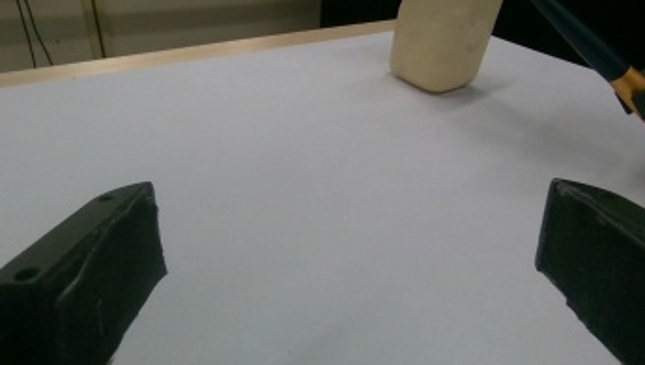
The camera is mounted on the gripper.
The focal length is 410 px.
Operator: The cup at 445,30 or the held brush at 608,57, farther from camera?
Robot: The farther one is the cup.
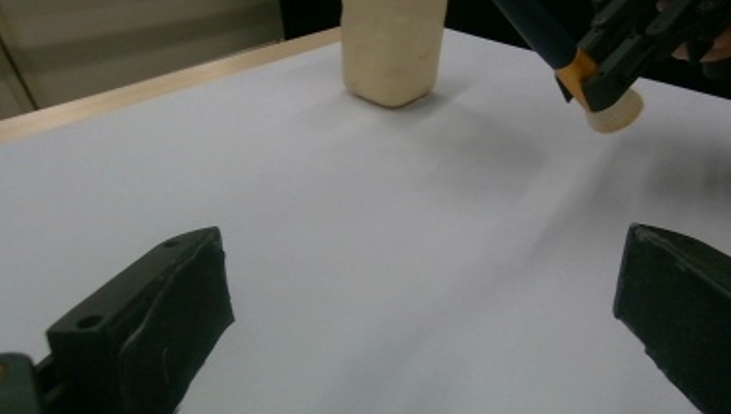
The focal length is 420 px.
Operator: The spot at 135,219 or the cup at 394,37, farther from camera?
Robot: The farther one is the cup at 394,37.
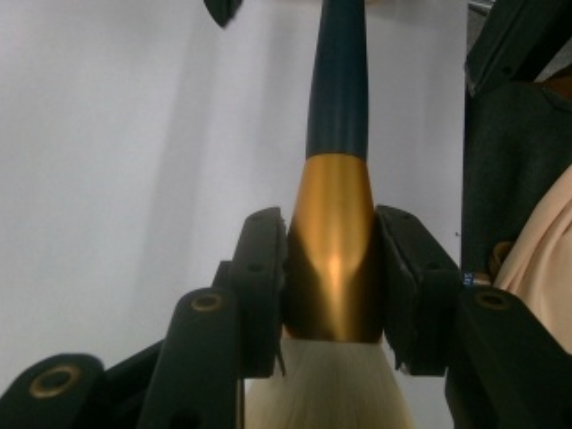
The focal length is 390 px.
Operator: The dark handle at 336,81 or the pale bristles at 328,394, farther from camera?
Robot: The farther one is the dark handle.
